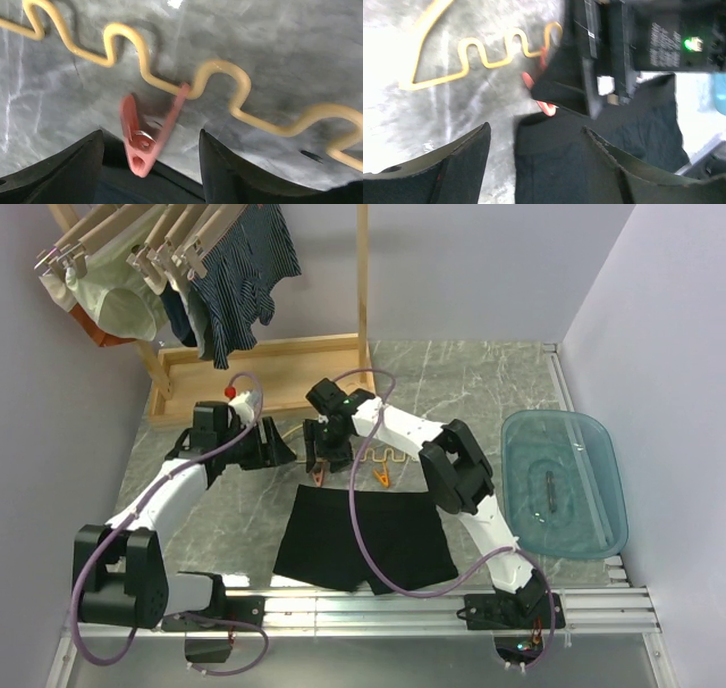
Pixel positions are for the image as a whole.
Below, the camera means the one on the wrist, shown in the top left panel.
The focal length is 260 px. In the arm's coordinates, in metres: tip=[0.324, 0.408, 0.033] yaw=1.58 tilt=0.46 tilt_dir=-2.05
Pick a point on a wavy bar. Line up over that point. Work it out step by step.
Wavy bar: at (112, 39)
Where the gripper would land: (159, 122)
Offset right in the picture ≈ -0.018 m
Offset up in the picture ≈ 0.056 m
Picture right, in the arm's axes = (cos(yaw), sin(yaw)) = (cos(1.58), sin(1.58)) = (-0.009, 1.000)
Picture up, in the arm's axes = (-sin(yaw), cos(yaw)) = (-1.000, -0.009)
Move = offset right * picture right + offset up * picture up = -0.018 * (-0.009, 1.000) + 0.056 * (-1.000, -0.009) = (-0.056, -0.019) m
Target = tip + move = (0.324, 0.408) + (-0.056, -0.019) = (0.268, 0.389) m
Length of the move = sqrt((-0.056)^2 + (-0.019)^2) = 0.059 m
Lined up before moving (within 0.02 m)? 0.059 >= 0.02, so no
